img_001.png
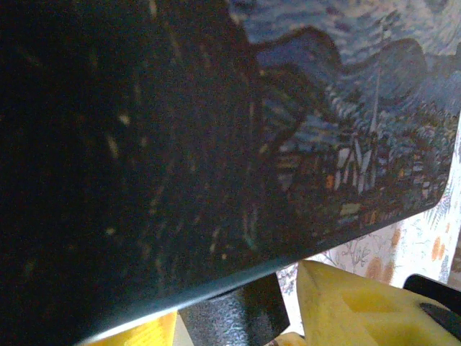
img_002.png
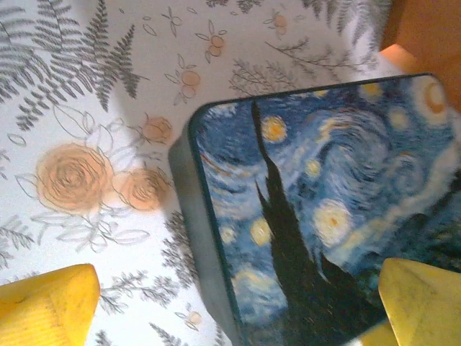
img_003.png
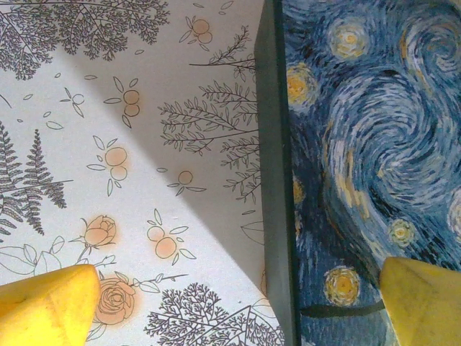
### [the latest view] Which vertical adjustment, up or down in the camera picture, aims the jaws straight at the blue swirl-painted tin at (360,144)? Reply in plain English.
Direction: up.

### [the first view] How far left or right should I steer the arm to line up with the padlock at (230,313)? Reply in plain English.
0.002 metres left or so.

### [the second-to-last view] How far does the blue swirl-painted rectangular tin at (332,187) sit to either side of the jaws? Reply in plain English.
It's 0.048 metres right.

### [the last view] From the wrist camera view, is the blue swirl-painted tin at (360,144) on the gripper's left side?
no

